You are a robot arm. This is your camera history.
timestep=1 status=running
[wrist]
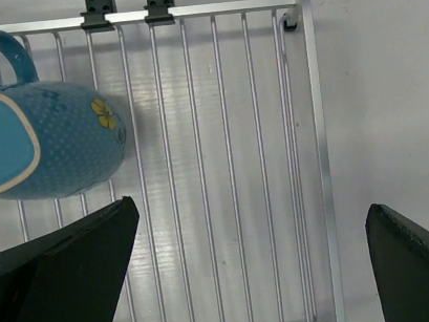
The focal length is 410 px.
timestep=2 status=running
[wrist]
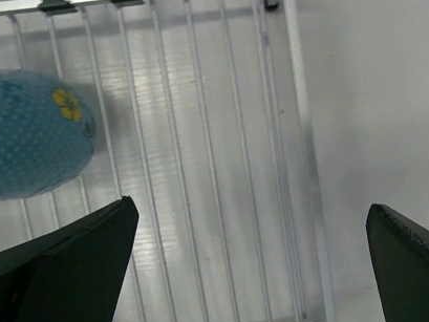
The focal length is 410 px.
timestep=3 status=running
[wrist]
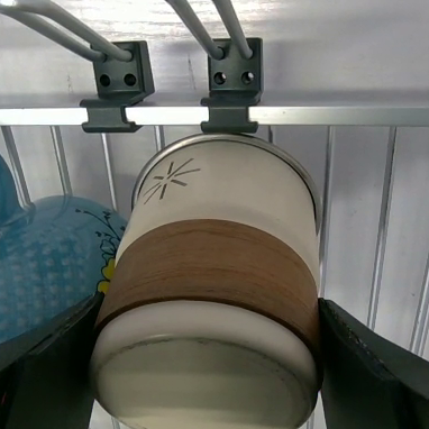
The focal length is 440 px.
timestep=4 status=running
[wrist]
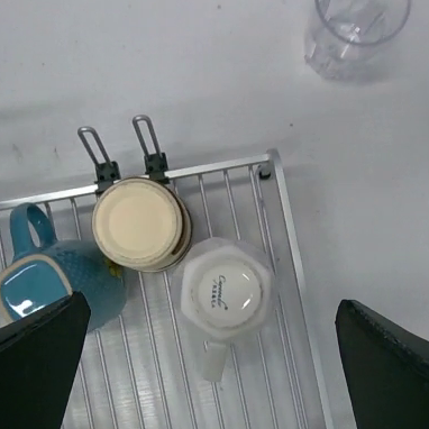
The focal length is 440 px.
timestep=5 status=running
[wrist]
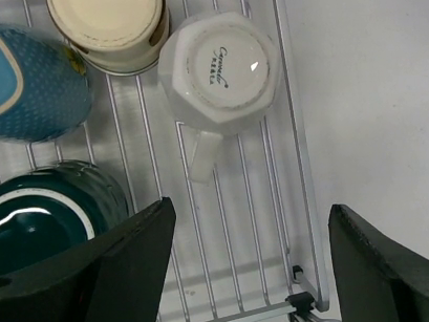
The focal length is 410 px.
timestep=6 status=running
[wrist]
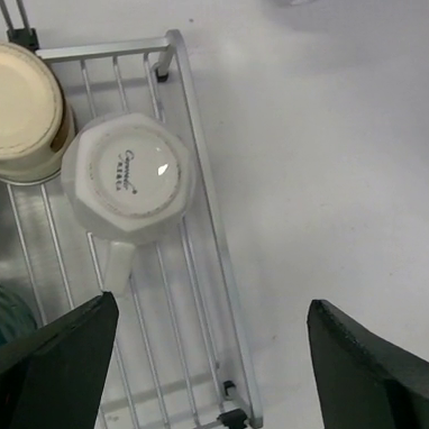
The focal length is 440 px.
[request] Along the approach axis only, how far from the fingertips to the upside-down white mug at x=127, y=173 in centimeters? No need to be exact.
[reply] 10
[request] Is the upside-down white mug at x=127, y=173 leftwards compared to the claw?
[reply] yes
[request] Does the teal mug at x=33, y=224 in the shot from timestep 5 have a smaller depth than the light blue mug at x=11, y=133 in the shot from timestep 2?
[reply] no
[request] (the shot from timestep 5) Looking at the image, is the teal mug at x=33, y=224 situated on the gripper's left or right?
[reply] left
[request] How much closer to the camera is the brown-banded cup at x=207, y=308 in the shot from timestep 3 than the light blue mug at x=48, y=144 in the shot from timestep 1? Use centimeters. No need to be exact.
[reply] 11
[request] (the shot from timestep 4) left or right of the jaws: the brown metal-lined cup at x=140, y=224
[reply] left
